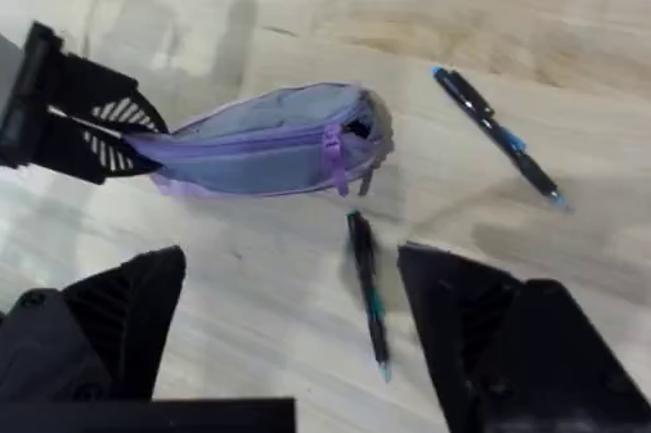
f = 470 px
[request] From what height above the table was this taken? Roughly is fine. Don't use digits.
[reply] Forty centimetres.
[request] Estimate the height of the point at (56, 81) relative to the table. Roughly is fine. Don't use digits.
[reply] Fourteen centimetres.
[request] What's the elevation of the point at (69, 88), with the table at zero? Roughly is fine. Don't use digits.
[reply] Thirteen centimetres.
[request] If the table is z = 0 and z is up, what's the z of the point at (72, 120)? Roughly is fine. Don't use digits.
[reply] Thirteen centimetres.
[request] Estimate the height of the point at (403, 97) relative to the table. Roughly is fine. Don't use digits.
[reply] Zero centimetres.
